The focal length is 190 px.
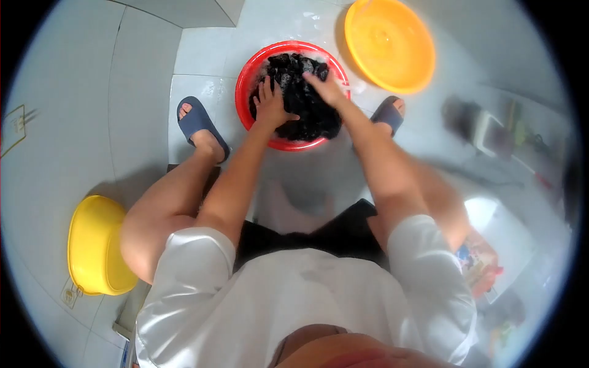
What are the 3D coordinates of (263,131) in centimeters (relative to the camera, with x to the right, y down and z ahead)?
(-5.6, -11.5, 43.0)

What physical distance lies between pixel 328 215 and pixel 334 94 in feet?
1.486

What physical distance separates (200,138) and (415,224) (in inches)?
25.56

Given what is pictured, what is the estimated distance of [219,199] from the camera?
33.9 centimetres

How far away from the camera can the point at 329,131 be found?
47.6cm

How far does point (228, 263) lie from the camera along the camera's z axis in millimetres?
282

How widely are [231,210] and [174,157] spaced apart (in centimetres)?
53.5

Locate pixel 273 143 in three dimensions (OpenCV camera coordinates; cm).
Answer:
(-4.9, -12.3, 62.8)

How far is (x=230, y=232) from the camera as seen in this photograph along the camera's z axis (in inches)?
13.28

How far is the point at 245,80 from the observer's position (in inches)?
20.65

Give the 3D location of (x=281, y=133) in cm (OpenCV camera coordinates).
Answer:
(-2.1, -15.6, 61.6)

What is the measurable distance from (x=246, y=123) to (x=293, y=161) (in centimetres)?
23.7

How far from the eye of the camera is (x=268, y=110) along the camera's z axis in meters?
0.470

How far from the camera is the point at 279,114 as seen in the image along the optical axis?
0.475 metres

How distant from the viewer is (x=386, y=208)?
1.010 feet

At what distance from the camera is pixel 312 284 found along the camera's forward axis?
212mm
